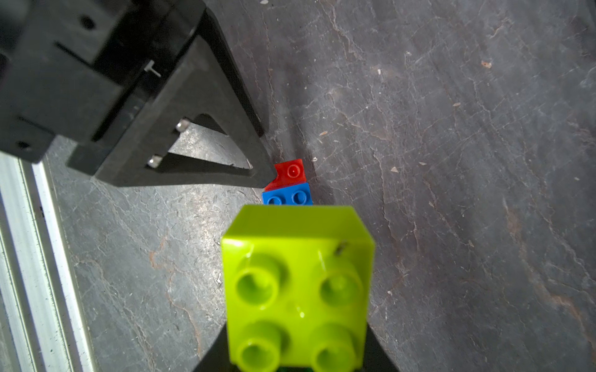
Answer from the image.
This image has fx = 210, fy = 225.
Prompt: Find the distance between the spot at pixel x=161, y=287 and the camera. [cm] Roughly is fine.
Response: 17 centimetres

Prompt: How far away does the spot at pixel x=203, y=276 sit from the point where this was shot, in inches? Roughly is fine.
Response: 7 inches

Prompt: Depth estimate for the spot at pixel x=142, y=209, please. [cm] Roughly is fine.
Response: 17 centimetres

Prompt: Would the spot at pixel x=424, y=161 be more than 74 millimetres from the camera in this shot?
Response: Yep

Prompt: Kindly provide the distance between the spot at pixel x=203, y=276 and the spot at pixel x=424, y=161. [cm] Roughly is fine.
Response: 21 centimetres

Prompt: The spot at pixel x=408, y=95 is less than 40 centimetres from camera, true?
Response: Yep

